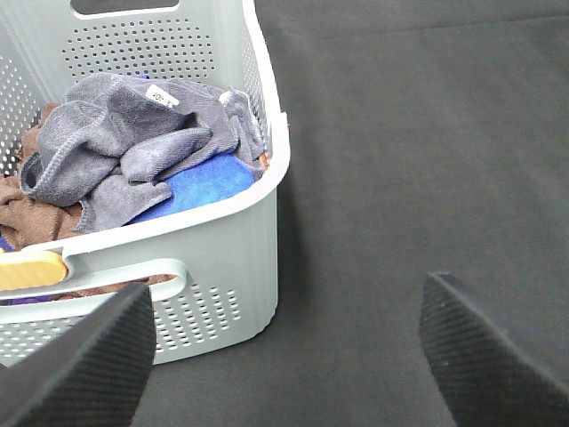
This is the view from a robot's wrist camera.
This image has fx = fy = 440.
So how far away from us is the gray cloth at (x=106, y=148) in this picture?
39.2 cm
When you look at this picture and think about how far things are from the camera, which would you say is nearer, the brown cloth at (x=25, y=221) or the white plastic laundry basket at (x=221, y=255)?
the white plastic laundry basket
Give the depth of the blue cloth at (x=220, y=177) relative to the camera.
41.0 cm
